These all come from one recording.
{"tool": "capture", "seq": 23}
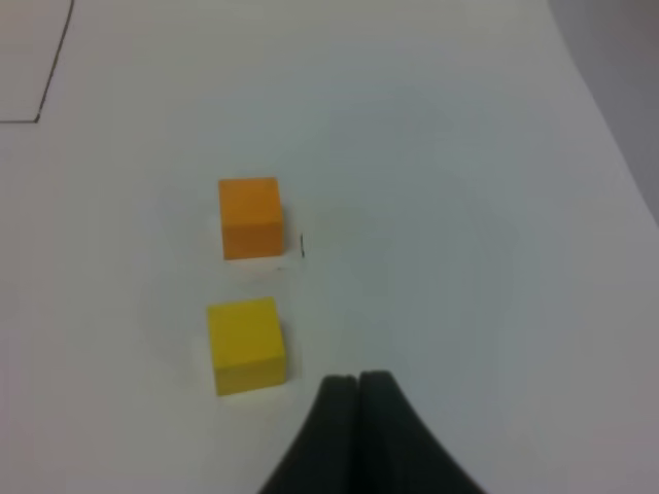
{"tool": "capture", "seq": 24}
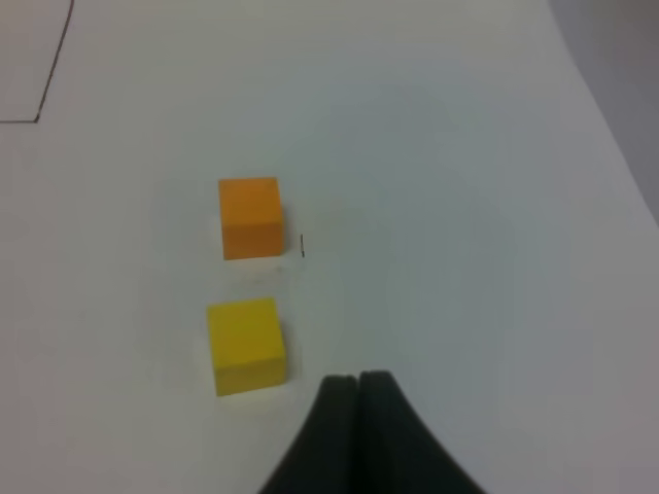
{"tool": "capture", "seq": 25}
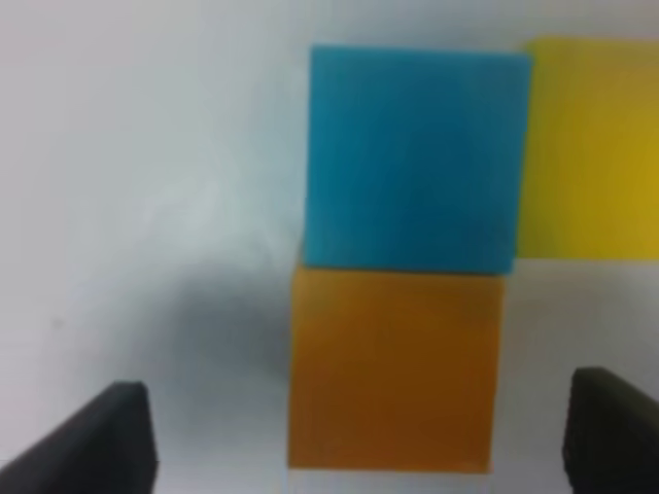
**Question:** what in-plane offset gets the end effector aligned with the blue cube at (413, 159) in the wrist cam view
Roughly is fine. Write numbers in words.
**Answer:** right by one centimetre, up by five centimetres

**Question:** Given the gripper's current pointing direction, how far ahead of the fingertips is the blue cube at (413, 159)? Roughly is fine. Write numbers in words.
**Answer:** one centimetre

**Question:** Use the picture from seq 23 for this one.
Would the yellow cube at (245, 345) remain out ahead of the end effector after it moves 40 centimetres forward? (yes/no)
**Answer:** no

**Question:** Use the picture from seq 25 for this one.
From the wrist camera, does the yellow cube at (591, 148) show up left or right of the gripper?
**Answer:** right

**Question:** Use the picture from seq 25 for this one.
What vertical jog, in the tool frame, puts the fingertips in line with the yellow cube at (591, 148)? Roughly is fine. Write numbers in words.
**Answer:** up by four centimetres

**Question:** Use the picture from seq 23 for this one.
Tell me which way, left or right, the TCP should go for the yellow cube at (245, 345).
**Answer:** left

